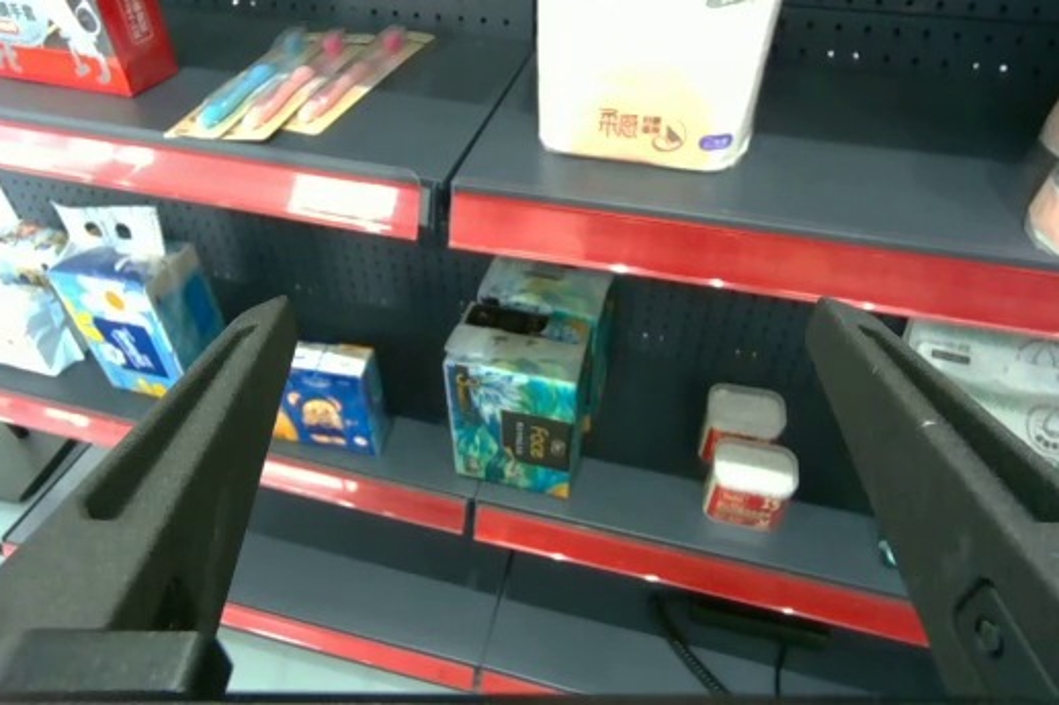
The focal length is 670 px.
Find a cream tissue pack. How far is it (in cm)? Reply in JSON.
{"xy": [654, 35], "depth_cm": 44.1}
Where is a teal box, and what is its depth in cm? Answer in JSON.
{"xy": [140, 298], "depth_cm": 70.9}
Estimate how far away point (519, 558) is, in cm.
106.7
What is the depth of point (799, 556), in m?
0.701
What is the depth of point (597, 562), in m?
0.730
